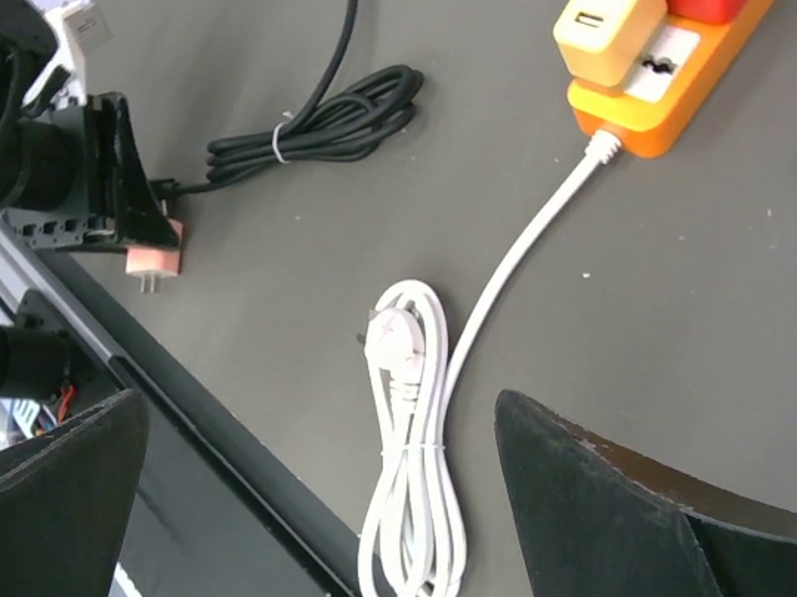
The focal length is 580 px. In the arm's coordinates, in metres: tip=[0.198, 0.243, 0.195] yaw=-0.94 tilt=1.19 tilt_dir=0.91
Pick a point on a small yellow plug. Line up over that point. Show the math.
Small yellow plug: pixel (617, 11)
Going straight down, the gripper lands at: (520, 430)
Error right in the picture ≈ 0.072 m
Error up in the picture ≈ 0.160 m
Picture right, in the arm's axes = (cos(yaw), sin(yaw)) = (cos(-0.94), sin(-0.94)) = (0.590, -0.808)
Picture up, in the arm's axes = (-sin(yaw), cos(yaw)) = (0.808, 0.590)
Move = error right × picture right + error up × picture up = 0.072 × (0.590, -0.808) + 0.160 × (0.808, 0.590) = (0.172, 0.036) m
Goal = tip + move = (0.198, 0.243) + (0.172, 0.036) = (0.370, 0.279) m
Distance to move = √(0.172² + 0.036²) = 0.176 m
Lined up before moving (within 0.02 m)? 0.176 ≥ 0.02, so no
